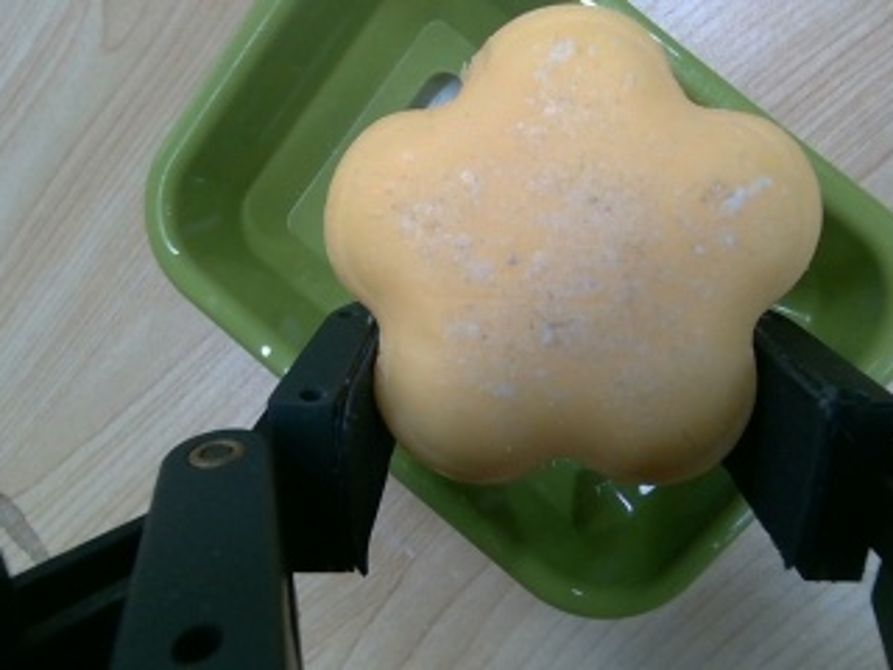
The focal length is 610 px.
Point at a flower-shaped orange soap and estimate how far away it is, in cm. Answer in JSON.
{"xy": [576, 216], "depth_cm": 7.0}
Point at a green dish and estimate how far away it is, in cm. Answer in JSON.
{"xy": [604, 545], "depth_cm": 12.3}
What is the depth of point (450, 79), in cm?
12.6
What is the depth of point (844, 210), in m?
0.099
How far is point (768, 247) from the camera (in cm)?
7.1
